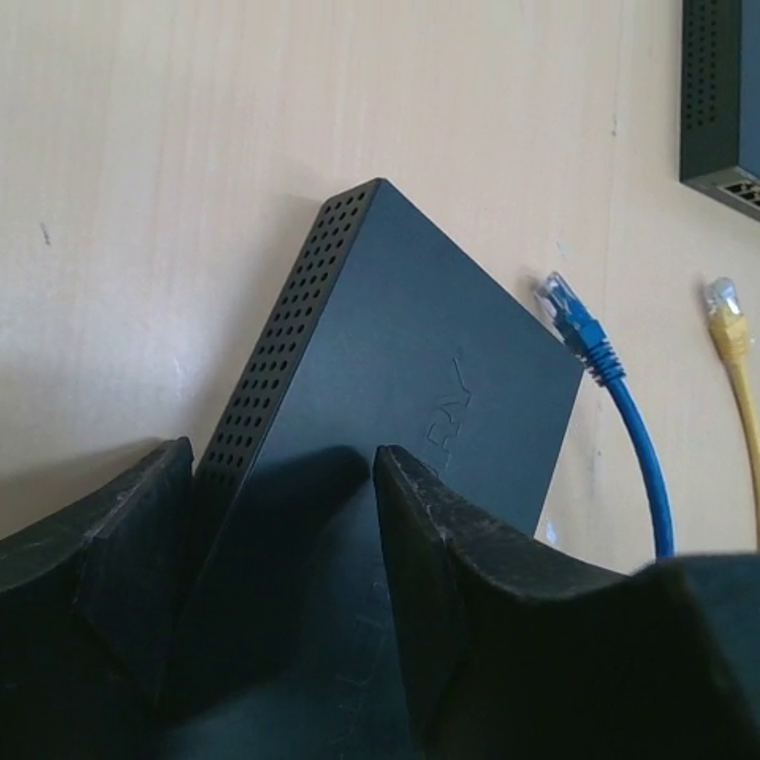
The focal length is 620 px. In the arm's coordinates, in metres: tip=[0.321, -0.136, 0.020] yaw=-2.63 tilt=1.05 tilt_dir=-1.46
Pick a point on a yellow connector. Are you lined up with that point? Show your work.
Yellow connector: at (729, 328)
Spot straight below the gripper: (285, 456)
Offset right in the picture: about 0.262 m
Offset up in the picture: about 0.050 m
Picture right, in the arm's axes = (cos(yaw), sin(yaw)) = (cos(-2.63), sin(-2.63)) = (-0.872, -0.490)
Picture up, in the arm's axes = (-sin(yaw), cos(yaw)) = (0.490, -0.872)
Move = offset right * picture right + offset up * picture up = 0.262 * (-0.872, -0.490) + 0.050 * (0.490, -0.872) = (-0.204, -0.172) m
Target = tip + move = (0.321, -0.136) + (-0.204, -0.172) = (0.117, -0.308) m
Length of the move = sqrt((-0.204)^2 + (-0.172)^2) = 0.267 m
Lined up (within 0.02 m)? 0.267 >= 0.02, so no
